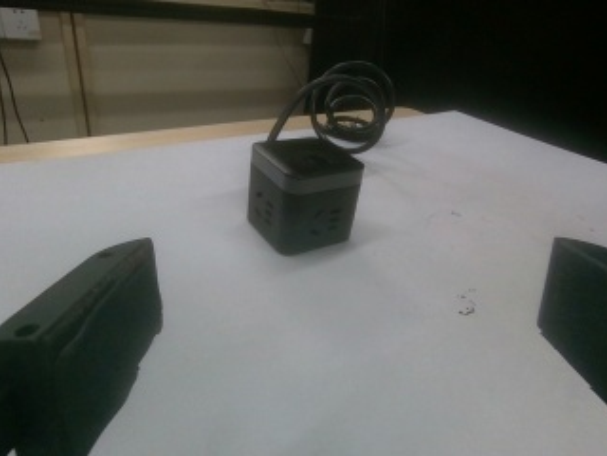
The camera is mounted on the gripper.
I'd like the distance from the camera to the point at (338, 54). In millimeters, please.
Maybe 1548 mm.
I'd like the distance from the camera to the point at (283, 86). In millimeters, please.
Maybe 1809 mm.
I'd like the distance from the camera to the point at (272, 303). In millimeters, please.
Maybe 226 mm.
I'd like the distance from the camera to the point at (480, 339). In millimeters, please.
Maybe 223 mm.
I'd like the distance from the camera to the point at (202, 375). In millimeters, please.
Maybe 180 mm.
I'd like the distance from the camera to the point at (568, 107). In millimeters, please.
Maybe 720 mm.
